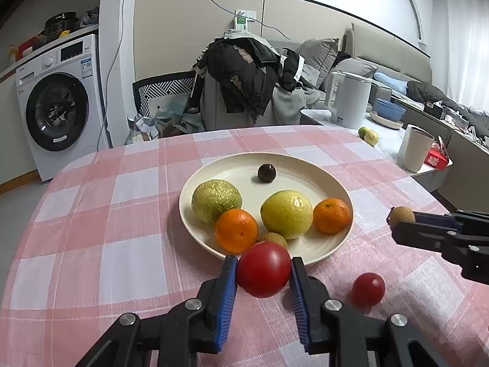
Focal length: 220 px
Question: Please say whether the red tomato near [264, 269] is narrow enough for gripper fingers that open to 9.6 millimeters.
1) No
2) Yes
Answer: 1

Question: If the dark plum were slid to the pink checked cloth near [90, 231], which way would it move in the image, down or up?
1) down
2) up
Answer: 1

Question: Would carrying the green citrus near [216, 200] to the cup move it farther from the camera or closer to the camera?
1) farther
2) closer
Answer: 1

